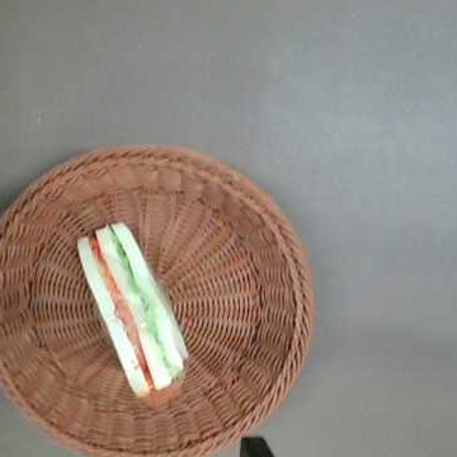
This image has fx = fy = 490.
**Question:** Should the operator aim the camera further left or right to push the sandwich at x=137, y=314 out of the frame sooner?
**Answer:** right

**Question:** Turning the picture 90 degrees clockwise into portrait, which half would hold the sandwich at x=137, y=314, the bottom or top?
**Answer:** top

